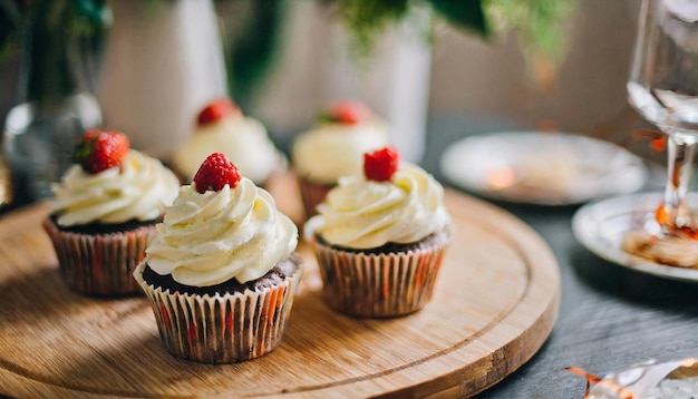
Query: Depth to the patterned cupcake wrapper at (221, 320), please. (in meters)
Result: 0.550 m.
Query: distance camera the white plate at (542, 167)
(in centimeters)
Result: 80.6 cm.
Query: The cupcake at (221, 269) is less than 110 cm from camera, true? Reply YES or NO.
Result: YES.
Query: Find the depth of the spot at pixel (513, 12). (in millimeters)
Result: 753 mm.
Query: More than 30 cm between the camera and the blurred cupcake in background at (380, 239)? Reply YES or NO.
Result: YES.
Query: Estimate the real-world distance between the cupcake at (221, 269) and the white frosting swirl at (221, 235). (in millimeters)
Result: 16 mm.
